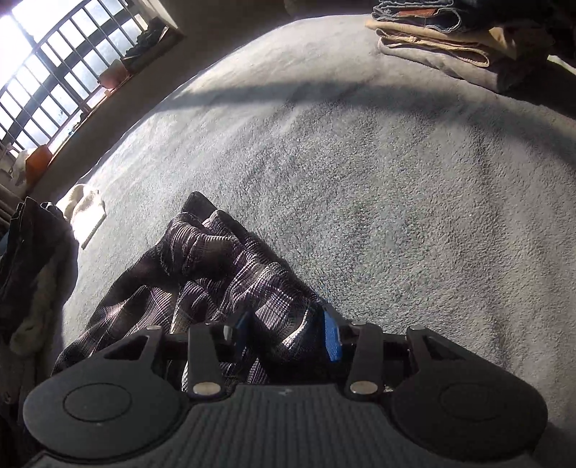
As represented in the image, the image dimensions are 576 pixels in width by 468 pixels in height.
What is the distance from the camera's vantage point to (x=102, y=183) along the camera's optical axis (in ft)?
1.76

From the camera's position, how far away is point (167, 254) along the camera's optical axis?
20.4cm

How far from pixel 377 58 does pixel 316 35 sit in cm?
28.4

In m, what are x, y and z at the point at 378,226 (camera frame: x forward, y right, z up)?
(0.184, 0.065, 0.015)

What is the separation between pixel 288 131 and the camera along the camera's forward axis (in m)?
0.29

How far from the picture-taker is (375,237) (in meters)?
0.18

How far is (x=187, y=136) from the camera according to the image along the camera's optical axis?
41.6 cm

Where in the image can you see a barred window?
(53,72)

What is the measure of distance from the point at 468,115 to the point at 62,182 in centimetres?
188.4

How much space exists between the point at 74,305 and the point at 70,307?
17 mm

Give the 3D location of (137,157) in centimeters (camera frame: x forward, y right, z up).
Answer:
(49.0, -31.8, 19.1)

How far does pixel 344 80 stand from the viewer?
0.31 meters

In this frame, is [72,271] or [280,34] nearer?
[72,271]

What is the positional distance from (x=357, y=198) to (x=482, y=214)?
98 mm

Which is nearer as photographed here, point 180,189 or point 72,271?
point 180,189

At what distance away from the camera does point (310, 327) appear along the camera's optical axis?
0.409 ft

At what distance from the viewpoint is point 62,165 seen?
1149 mm

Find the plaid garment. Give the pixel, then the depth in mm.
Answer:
[216,266], 186 mm
